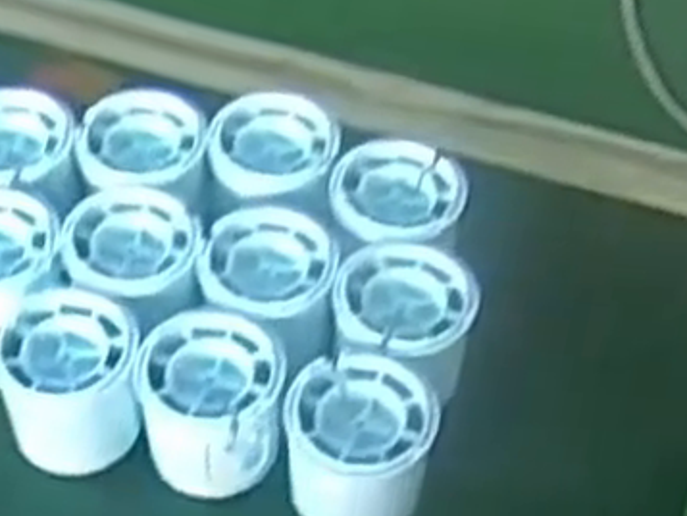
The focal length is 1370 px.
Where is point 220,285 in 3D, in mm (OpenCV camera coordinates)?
(-48, 11, 538)

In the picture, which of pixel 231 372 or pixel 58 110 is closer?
pixel 231 372

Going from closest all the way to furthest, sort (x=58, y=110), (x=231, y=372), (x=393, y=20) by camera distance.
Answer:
1. (x=231, y=372)
2. (x=58, y=110)
3. (x=393, y=20)

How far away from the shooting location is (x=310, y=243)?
551 mm

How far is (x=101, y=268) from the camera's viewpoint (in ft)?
1.786

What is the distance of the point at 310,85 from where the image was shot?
0.676m

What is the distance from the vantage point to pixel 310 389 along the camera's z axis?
505 millimetres

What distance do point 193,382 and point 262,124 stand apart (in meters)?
0.131

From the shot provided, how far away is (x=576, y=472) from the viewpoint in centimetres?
56.8

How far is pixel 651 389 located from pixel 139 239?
0.224 m

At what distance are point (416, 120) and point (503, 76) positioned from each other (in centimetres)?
23.0

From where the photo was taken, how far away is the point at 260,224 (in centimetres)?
55.8

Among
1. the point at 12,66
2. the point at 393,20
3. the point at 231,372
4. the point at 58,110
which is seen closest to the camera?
the point at 231,372

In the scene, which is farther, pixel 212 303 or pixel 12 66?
pixel 12 66

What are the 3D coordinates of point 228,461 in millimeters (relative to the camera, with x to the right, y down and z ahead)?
(-43, 76, 511)

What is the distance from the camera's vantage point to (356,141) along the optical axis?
0.589m

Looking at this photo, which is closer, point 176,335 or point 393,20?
point 176,335

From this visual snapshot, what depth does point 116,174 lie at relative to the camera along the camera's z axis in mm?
574

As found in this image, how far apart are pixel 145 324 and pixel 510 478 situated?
166 millimetres

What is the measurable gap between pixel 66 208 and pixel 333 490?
15.8 centimetres

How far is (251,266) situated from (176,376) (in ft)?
0.190

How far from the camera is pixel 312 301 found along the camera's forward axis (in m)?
0.534

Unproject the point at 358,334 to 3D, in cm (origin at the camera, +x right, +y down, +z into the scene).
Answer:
(0.6, 2.9, 52.8)
